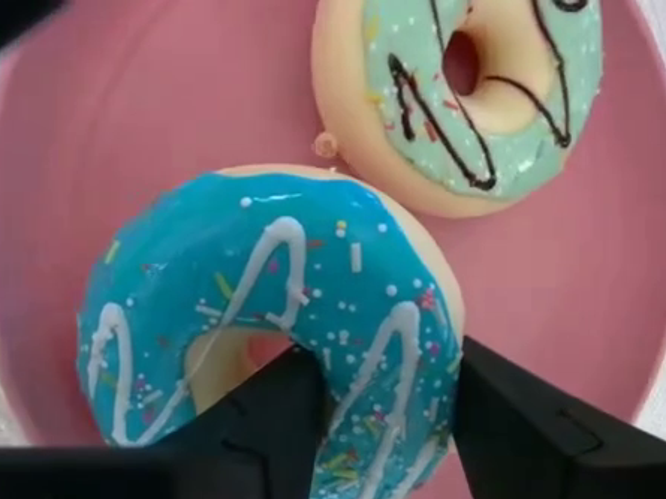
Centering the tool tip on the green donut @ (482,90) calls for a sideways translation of 2.7 centimeters to the right.
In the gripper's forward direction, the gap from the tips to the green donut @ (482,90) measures 4.1 centimeters.
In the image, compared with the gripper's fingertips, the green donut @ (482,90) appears higher.
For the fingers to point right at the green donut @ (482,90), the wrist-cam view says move up.
